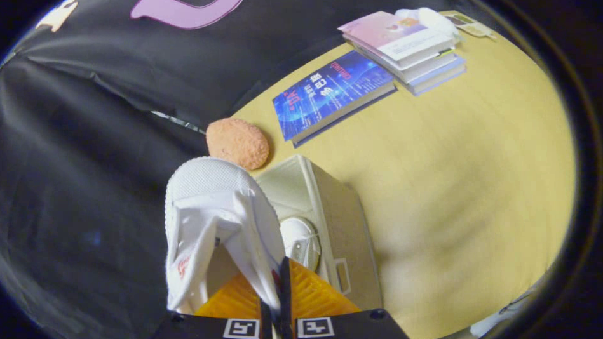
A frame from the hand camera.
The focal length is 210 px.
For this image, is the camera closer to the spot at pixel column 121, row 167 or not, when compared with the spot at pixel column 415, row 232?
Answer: No
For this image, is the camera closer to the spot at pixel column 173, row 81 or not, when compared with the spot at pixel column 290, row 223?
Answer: No
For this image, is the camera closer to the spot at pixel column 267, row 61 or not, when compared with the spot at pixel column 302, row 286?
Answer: No
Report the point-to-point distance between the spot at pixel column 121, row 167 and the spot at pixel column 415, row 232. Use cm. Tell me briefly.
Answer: I'd say 76.2 centimetres.
